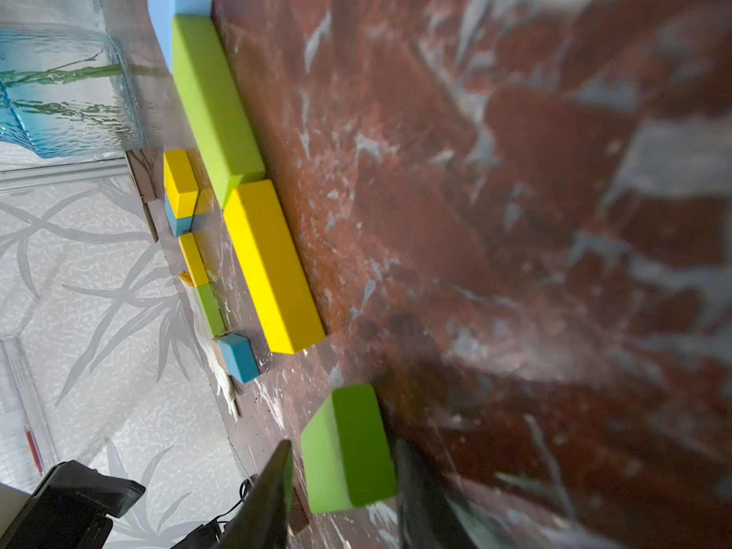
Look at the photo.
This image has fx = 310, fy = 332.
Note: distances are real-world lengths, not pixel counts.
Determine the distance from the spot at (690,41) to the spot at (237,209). roughly 4.4 in
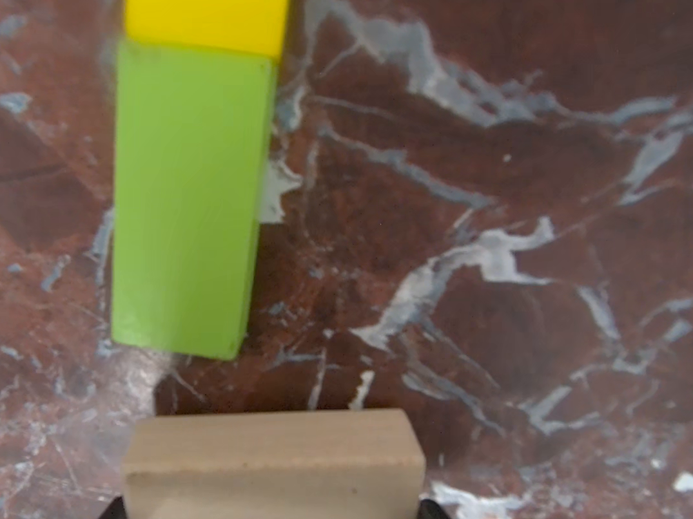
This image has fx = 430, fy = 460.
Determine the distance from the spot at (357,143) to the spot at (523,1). roughly 1.4 in
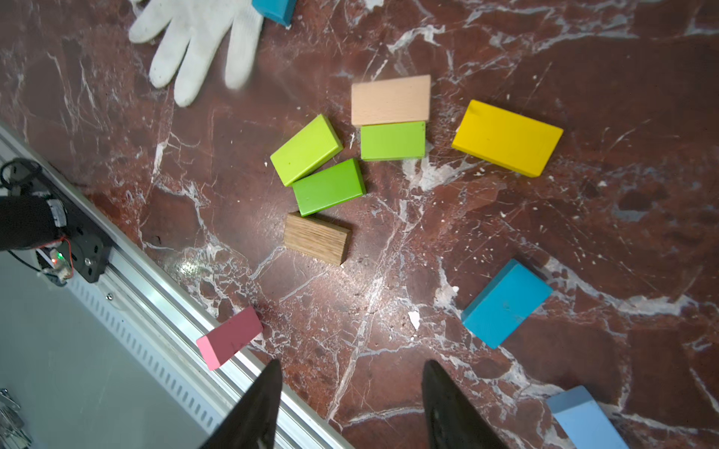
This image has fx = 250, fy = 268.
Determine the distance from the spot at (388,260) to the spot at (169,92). roughly 11.1 in
